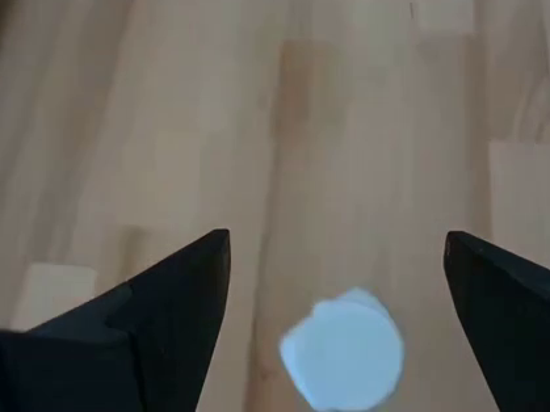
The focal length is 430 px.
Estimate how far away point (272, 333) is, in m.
0.241
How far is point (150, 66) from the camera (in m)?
0.288
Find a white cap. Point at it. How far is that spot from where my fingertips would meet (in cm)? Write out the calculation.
Where the fingertips would meet: at (346, 254), depth ≈ 11.0 cm
White cap: at (344, 345), depth ≈ 16.1 cm
Ahead = object depth - fingertip depth = 16.1 - 11.0 = 5.1 cm
Right of the fingertips ≈ 0.4 cm
Down from the fingertips ≈ 4.4 cm
Straight-line distance = √(ahead² + right² + down²) = √(5.1² + 0.4² + 4.4²) = 6.7 cm
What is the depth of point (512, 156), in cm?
27.7
